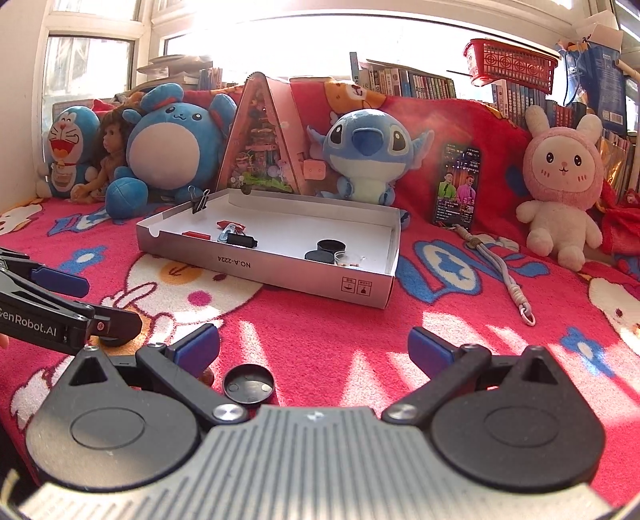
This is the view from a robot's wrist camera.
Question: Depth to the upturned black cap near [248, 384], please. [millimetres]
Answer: 174 millimetres

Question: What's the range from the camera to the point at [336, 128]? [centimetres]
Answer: 44.7 centimetres

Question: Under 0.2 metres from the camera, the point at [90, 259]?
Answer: No

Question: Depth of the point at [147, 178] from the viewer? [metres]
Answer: 0.478 metres

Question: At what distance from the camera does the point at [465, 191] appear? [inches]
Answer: 19.0 inches

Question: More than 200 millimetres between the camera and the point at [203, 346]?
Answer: No

